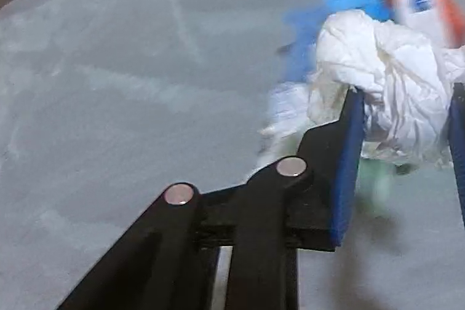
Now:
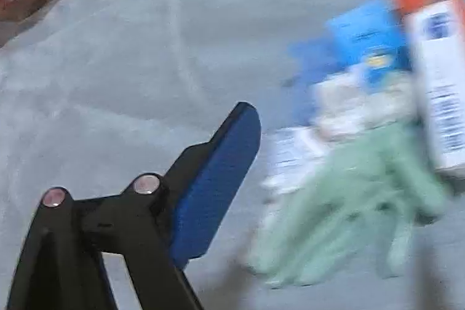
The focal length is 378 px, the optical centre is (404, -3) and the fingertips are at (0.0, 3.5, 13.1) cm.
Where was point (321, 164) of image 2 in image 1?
[313, 114]
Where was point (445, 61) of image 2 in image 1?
[425, 31]
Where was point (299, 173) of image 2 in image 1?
[295, 121]
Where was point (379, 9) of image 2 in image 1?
out of view
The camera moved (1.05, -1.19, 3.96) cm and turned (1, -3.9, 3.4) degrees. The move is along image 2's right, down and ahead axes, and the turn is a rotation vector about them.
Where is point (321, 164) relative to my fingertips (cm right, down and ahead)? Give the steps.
Same point in image 1: (313, 114)
Lens distortion: too large to triangulate
Depth by eye ≈ 18.1 cm
Right of the camera ≈ -4.4 cm
Down from the camera ≈ 8.8 cm
From the fingertips = (right, down, depth) − fingertips = (-4.4, 8.8, 18.1) − (0.0, 3.5, 13.1) = (-4.4, 5.3, 5.0) cm
Between the fingers? no
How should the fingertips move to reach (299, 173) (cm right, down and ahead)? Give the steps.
Same point in image 1: (295, 121)
Lens distortion: too large to triangulate
Depth by eye ≈ 18.1 cm
Right of the camera ≈ -5.6 cm
Down from the camera ≈ 9.4 cm
From the fingertips = (right, down, depth) − fingertips = (-5.6, 9.4, 18.1) − (0.0, 3.5, 13.1) = (-5.6, 5.9, 5.0) cm
Between the fingers? no
